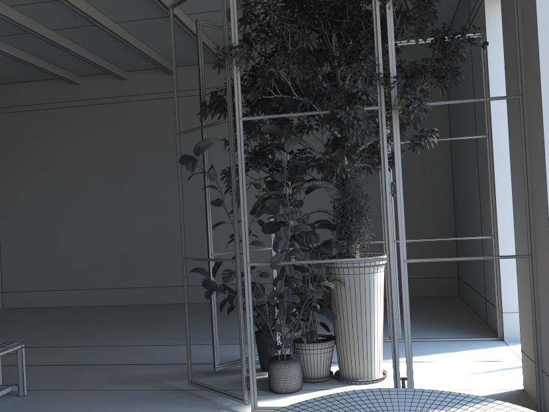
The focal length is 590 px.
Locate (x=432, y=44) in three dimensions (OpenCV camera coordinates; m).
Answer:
(1.32, -1.34, 4.90)

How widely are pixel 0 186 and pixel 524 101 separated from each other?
33.1 feet

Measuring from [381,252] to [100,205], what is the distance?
205 inches

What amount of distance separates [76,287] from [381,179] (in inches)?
269

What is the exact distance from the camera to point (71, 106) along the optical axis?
36.4 feet

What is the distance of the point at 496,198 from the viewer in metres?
6.41

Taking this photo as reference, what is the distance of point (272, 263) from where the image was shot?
14.5 feet

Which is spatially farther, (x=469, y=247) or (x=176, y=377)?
(x=469, y=247)

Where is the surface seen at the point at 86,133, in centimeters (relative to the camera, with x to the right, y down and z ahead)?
(-353, -136, 1103)

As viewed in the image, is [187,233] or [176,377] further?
[187,233]

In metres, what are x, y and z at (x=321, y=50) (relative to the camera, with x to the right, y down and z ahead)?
(0.40, -1.33, 5.01)

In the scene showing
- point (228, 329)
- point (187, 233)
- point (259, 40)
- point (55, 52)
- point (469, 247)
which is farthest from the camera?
point (187, 233)

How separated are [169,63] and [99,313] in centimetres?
450

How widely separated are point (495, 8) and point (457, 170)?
130 inches

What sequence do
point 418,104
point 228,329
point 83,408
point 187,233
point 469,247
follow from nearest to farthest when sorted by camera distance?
point 418,104, point 83,408, point 228,329, point 469,247, point 187,233

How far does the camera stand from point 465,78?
797cm

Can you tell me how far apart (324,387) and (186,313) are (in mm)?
1355

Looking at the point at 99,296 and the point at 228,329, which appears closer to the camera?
the point at 228,329

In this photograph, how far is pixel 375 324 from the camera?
16.8 ft

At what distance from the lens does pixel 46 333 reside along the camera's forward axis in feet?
27.4

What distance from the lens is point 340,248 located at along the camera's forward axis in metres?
5.15

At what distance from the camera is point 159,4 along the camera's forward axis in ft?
23.8

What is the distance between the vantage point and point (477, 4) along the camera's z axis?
688cm
